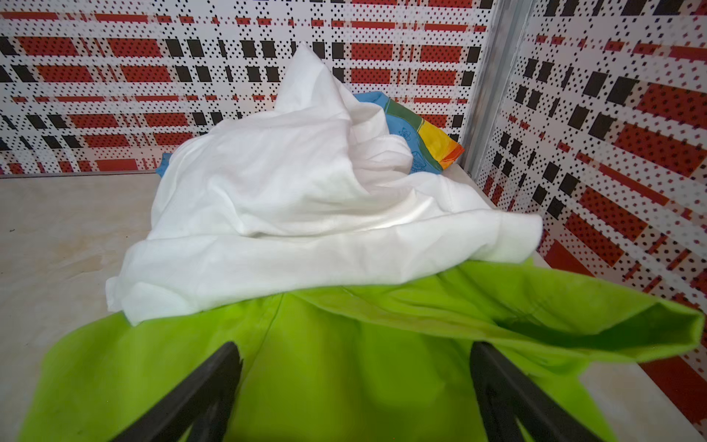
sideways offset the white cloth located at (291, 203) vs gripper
Around 0.033 m left.
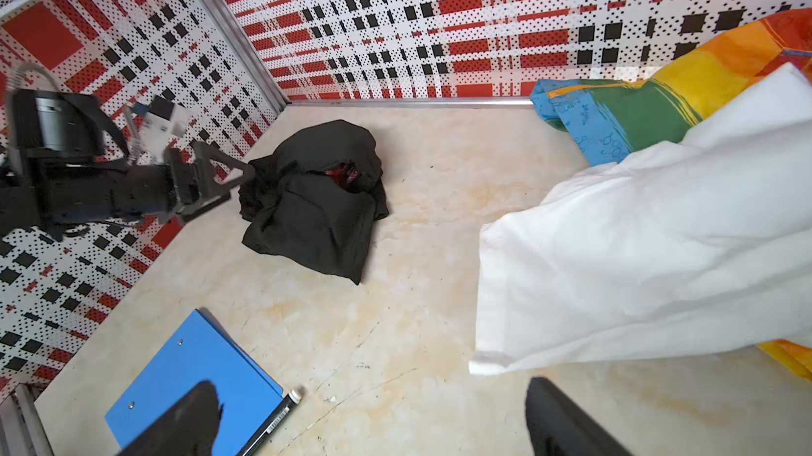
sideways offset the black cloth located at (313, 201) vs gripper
Around 0.083 m left.
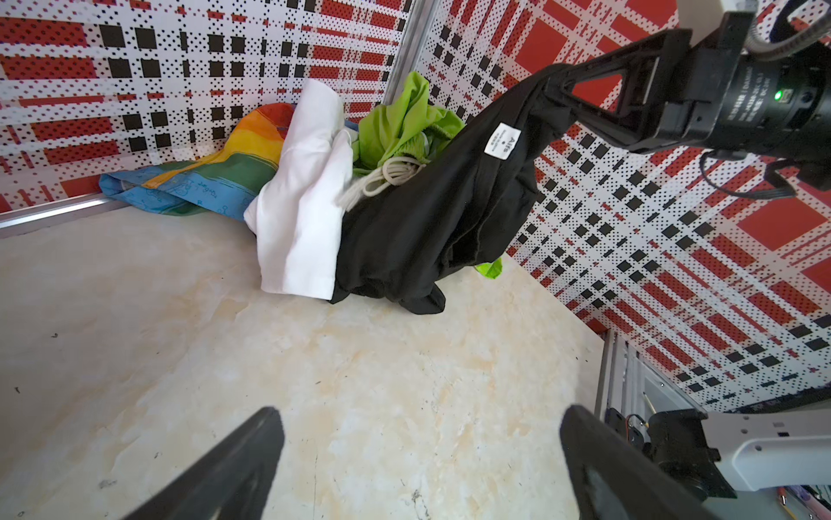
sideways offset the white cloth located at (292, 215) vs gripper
Around 0.157 m left.
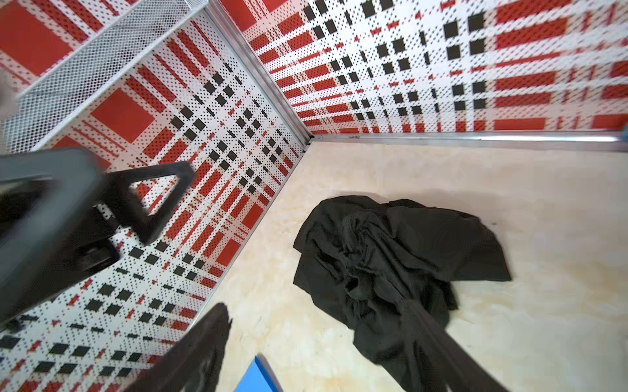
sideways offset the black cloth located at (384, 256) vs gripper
Around 0.084 m right.
